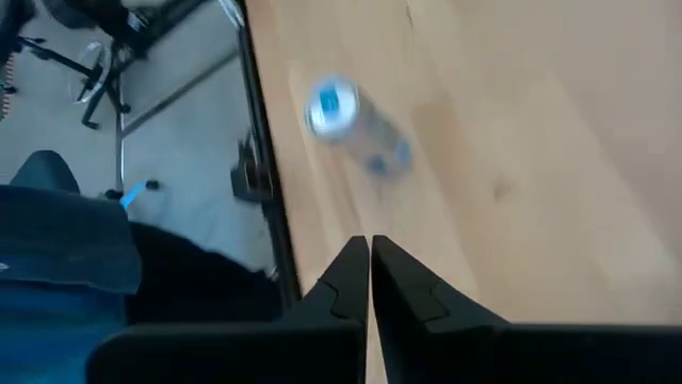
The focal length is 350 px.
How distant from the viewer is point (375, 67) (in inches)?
17.27

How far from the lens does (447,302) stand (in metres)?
0.07

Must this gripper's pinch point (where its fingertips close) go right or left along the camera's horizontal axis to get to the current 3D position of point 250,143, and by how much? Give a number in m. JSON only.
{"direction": "left", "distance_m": 0.143}

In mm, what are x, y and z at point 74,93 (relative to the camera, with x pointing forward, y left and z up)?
(2855, 2220, 811)

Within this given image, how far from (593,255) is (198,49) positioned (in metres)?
2.43

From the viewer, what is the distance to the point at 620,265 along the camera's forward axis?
270mm

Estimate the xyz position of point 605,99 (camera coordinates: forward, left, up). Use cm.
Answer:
(30.2, -23.3, 8.0)

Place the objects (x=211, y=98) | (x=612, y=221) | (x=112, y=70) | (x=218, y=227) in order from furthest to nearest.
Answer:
(x=112, y=70)
(x=211, y=98)
(x=218, y=227)
(x=612, y=221)

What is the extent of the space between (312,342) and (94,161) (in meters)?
2.98

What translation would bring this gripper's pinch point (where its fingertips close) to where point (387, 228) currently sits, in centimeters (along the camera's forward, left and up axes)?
(26.8, -4.0, -2.2)

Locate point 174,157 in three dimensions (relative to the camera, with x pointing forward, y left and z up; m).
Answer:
(2.057, 0.992, 0.200)

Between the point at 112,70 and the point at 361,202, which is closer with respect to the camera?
the point at 361,202

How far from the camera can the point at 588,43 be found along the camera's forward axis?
1.050ft

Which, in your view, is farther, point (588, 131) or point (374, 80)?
point (374, 80)

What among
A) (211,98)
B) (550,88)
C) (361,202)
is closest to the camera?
(550,88)

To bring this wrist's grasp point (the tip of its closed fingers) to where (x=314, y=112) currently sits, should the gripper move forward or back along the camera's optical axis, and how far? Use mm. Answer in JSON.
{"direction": "forward", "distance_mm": 179}

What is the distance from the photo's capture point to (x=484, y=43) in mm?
373

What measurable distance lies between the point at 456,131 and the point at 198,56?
2237mm

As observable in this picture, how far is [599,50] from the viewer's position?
0.32 metres

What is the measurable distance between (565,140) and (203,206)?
1.77 m

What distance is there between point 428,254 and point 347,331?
0.33 metres

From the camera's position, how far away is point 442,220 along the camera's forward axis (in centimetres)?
34.9

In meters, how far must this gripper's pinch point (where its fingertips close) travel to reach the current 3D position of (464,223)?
0.25

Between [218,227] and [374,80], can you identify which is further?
[218,227]

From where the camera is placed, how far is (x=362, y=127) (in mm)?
284

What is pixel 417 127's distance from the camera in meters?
0.39

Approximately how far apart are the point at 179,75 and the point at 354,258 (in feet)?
8.29
